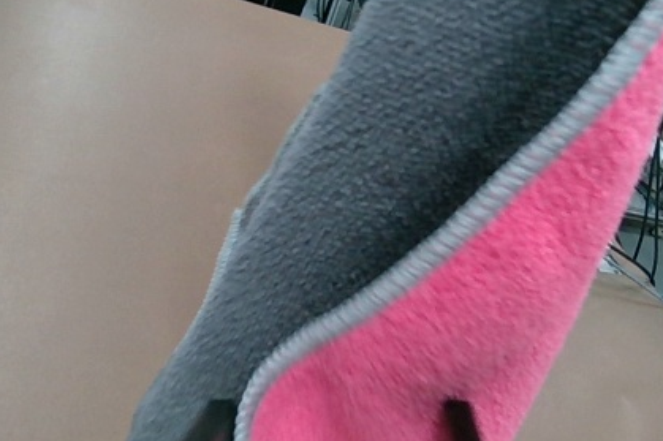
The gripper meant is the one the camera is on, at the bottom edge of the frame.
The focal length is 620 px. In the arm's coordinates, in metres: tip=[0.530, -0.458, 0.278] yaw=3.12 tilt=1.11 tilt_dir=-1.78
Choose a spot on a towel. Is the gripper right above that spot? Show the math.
Towel: pixel (413, 250)
Where the gripper would land: (339, 429)
Gap right in the image ≈ -0.002 m
Gap up in the image ≈ 0.006 m
Image right, in the arm's axes = (cos(yaw), sin(yaw)) = (cos(3.12), sin(3.12)) = (-1.000, 0.022)
Image up, in the arm's axes = (-sin(yaw), cos(yaw)) = (-0.022, -1.000)
Move = gap right × image right + gap up × image up = -0.002 × (-1.000, 0.022) + 0.006 × (-0.022, -1.000) = (0.002, -0.006) m
Goal = tip + move = (0.530, -0.458) + (0.002, -0.006) = (0.532, -0.464) m
Distance to move = √(0.002² + (-0.006)²) = 0.006 m
Lined up (within 0.02 m)? 0.006 < 0.02, so yes
